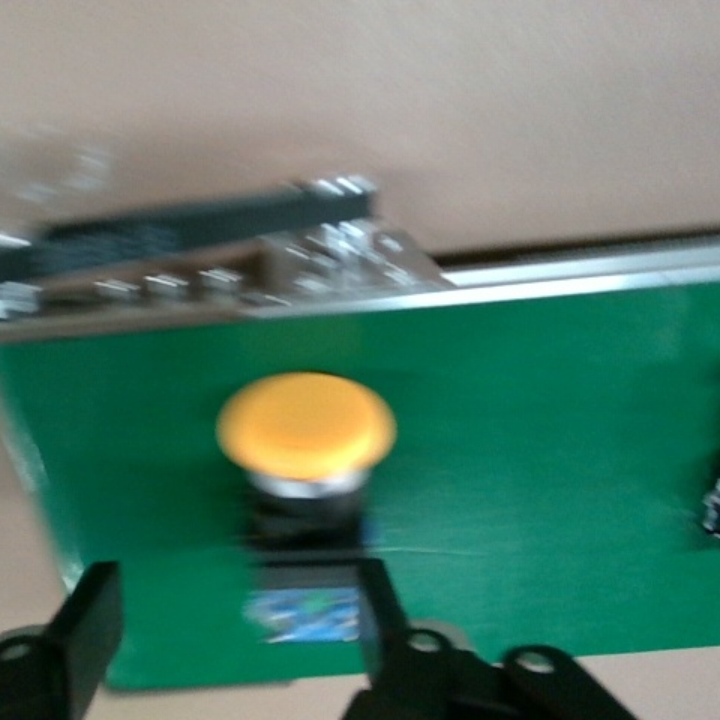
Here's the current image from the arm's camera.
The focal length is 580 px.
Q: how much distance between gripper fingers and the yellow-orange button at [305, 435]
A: The yellow-orange button at [305, 435] is 4.7 centimeters away.
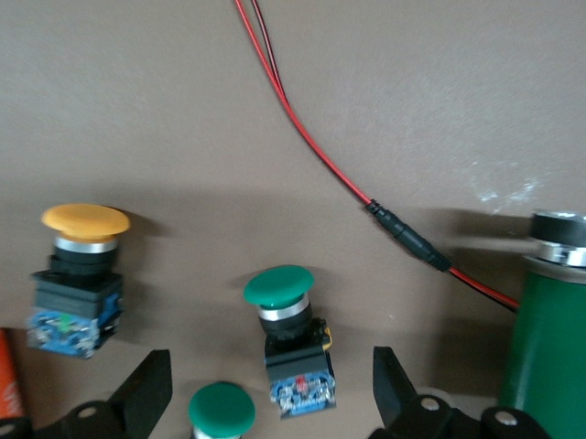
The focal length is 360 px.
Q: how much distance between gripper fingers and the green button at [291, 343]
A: The green button at [291, 343] is 2.6 centimeters away.
